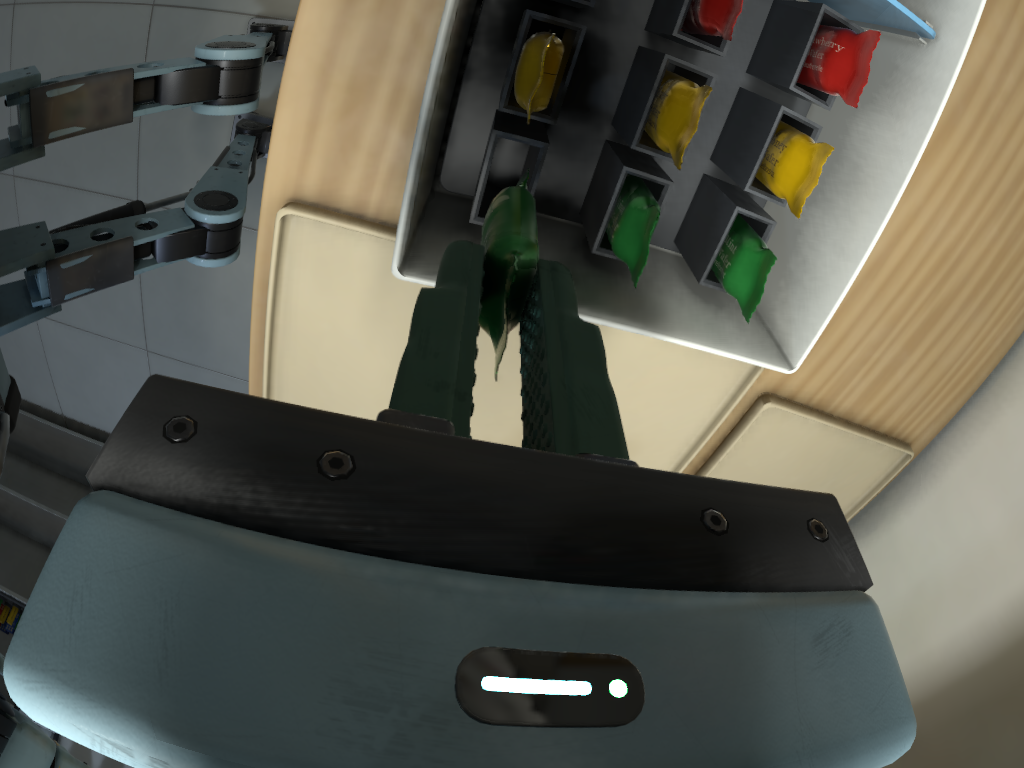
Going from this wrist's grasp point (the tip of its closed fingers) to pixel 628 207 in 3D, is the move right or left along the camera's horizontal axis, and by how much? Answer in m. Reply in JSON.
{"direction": "right", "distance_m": 0.051}

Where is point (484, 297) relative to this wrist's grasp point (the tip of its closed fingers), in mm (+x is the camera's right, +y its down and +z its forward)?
(-5, 6, -5)

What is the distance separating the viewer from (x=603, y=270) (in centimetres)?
24.7

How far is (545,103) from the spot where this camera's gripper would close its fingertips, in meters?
0.081

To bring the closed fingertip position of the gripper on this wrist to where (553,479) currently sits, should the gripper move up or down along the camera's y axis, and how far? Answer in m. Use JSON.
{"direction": "down", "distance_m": 0.042}

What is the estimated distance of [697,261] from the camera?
0.827 ft

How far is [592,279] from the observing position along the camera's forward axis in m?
0.235

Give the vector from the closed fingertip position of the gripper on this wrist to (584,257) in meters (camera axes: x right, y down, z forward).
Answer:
(0.038, -0.032, 0.102)

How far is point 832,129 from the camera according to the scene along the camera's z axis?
0.209 meters

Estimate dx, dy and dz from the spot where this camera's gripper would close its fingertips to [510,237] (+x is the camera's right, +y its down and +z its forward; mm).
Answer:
(2, -9, -13)

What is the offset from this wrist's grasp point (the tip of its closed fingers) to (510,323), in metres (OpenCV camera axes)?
(0.002, 0.013, -0.005)

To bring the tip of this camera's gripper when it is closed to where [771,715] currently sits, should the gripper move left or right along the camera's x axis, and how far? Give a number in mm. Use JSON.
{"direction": "right", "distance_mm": 32}

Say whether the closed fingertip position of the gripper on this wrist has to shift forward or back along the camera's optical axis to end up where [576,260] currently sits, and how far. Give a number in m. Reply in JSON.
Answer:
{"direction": "forward", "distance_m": 0.097}

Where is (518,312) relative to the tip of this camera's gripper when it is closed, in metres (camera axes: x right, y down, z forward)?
(0.004, 0.010, -0.005)

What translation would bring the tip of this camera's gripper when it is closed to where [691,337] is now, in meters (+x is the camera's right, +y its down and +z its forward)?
(0.081, 0.010, 0.070)

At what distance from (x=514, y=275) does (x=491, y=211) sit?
0.174ft

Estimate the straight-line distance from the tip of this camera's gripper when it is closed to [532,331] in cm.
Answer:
2.8

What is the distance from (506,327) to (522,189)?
0.064 m

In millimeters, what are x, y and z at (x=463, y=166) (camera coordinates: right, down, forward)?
(-25, -114, 258)
